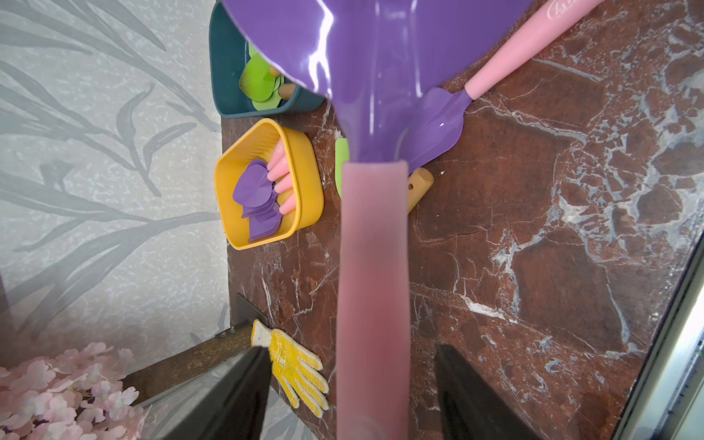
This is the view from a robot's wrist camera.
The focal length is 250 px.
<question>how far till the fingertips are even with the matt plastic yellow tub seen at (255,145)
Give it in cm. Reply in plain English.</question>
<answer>Looks like 36.7cm.</answer>
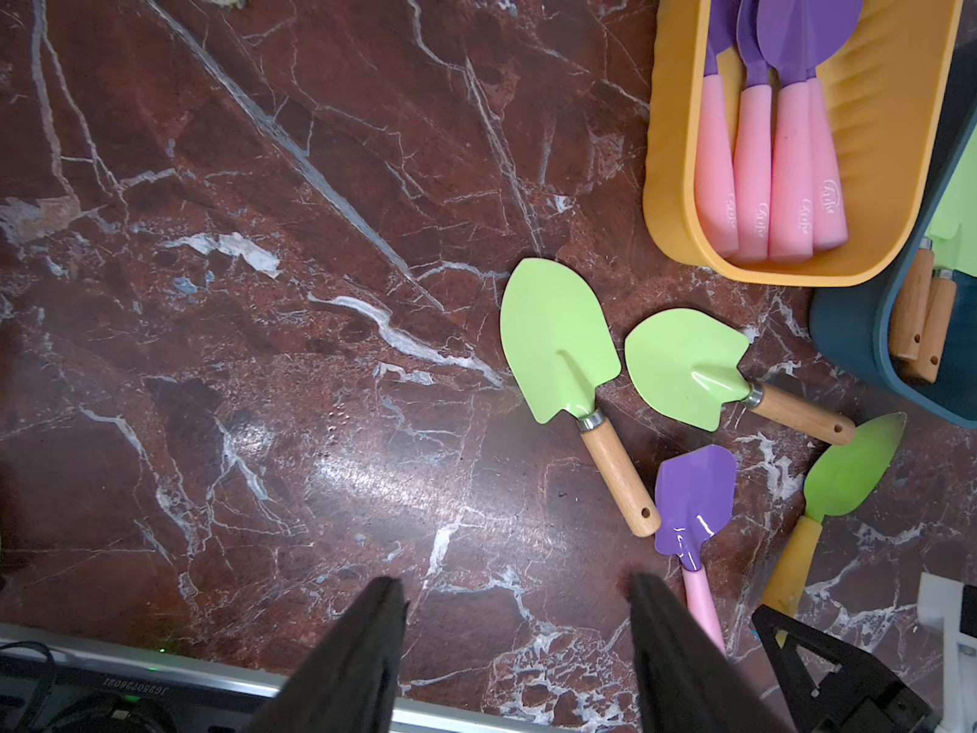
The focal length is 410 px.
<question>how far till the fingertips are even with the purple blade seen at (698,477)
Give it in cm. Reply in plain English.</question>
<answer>Looks like 17.6cm.</answer>
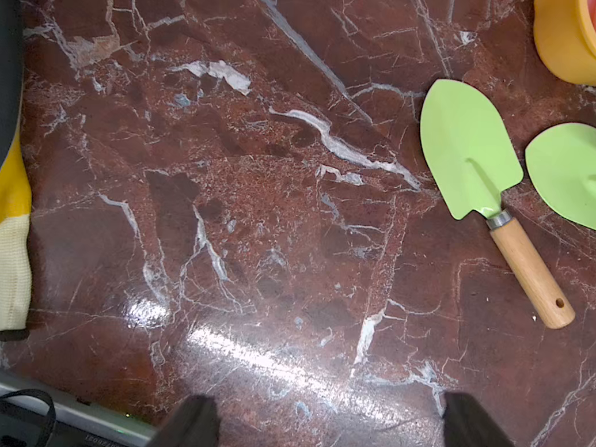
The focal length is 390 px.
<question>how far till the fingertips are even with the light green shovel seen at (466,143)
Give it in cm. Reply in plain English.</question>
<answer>Looks like 22.4cm.</answer>
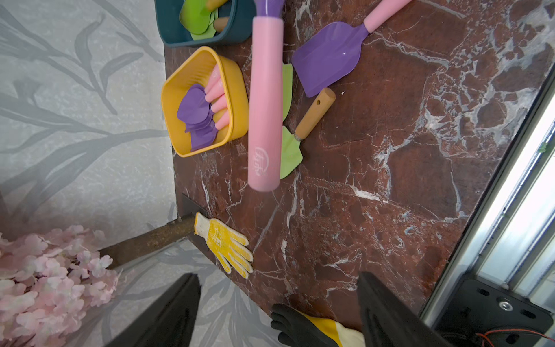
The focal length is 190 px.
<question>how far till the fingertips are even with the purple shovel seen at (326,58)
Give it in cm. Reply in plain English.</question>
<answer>Looks like 24.4cm.</answer>
